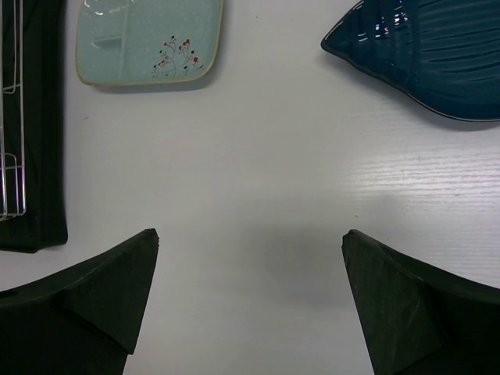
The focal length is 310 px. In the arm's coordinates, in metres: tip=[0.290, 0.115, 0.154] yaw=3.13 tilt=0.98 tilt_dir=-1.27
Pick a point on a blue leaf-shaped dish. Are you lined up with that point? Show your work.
Blue leaf-shaped dish: at (430, 55)
Going straight down, the gripper lands at: (321, 221)
Error right in the picture: about 0.097 m
Error up in the picture: about 0.139 m
Picture right, in the arm's axes = (cos(yaw), sin(yaw)) = (cos(3.13), sin(3.13)) = (-1.000, 0.012)
Picture up, in the arm's axes = (-sin(yaw), cos(yaw)) = (-0.012, -1.000)
Move = error right * picture right + error up * picture up = 0.097 * (-1.000, 0.012) + 0.139 * (-0.012, -1.000) = (-0.099, -0.138) m
Target = tip + move = (0.290, 0.115) + (-0.099, -0.138) = (0.191, -0.023) m
Length of the move = sqrt((-0.099)^2 + (-0.138)^2) = 0.170 m
Lined up (within 0.02 m)? 0.170 >= 0.02, so no
